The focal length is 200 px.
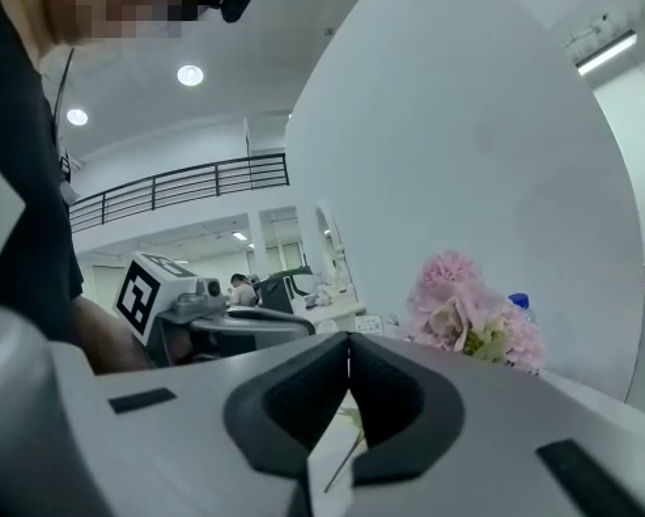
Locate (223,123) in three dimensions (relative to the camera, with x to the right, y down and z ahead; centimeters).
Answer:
(-251.2, -314.9, 392.6)

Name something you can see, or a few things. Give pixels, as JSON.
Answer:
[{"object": "pink flowers", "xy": [470, 313]}]

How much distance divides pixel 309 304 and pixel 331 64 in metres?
1.747

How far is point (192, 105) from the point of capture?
332.3 centimetres

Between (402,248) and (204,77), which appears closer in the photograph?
(402,248)

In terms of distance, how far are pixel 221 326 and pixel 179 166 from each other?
504.3 cm

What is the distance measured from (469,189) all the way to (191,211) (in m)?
4.534

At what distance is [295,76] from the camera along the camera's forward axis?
361.8cm

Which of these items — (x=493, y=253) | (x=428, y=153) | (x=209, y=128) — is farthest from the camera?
(x=209, y=128)

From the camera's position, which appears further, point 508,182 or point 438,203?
point 438,203

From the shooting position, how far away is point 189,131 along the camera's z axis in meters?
3.707

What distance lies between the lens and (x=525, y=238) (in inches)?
10.92

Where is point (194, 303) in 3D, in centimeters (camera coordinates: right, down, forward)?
(-12.5, 4.5, 17.9)

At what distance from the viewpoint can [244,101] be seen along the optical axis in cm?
370.4

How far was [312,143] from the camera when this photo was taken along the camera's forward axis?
1.725m

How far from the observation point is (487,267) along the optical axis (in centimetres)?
38.7

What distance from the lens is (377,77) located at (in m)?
0.569

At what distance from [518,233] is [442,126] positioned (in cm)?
33.7
